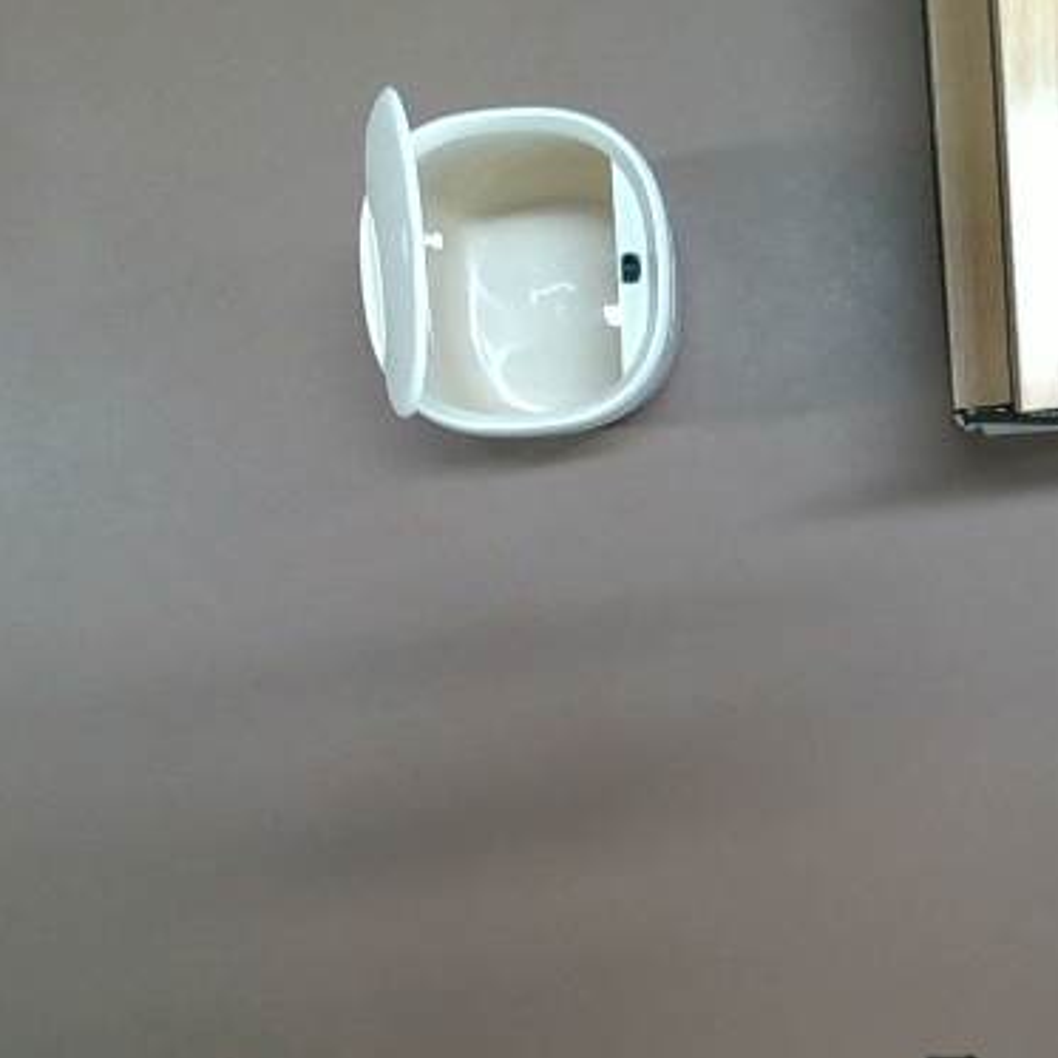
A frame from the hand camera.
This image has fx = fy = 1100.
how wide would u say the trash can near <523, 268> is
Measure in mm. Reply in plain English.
Probably around 133 millimeters.
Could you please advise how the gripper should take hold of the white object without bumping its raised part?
Approach from the side away from the raised flap and grip the rim gently.
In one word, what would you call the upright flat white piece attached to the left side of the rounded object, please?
Lid
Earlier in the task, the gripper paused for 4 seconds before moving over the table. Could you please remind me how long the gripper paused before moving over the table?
The gripper paused for 4 seconds.
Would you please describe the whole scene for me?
A small white rounded container stands open and empty on a plain grey-brown surface. Part of a wood-coloured, box-like object with dark edges shows at the upper right, and most of the rest of the surface is clear.
